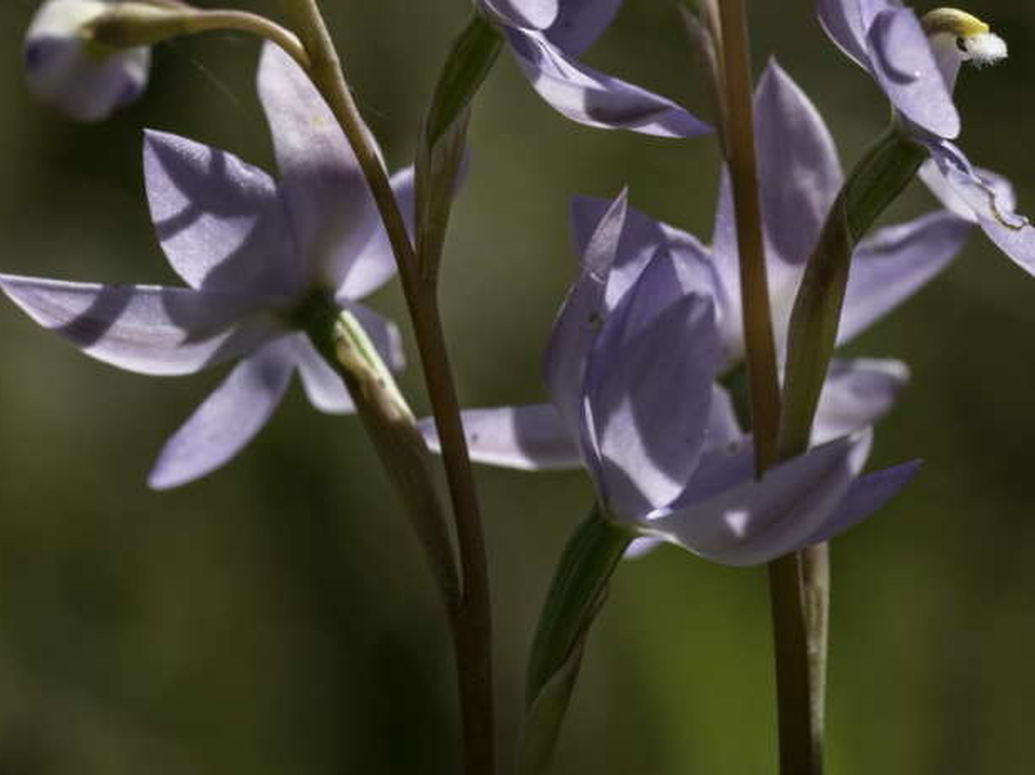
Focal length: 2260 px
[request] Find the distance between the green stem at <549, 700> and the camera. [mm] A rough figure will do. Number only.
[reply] 148
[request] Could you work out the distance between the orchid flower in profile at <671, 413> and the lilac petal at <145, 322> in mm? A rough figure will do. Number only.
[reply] 39
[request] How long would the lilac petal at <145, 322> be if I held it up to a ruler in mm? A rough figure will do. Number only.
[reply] 19
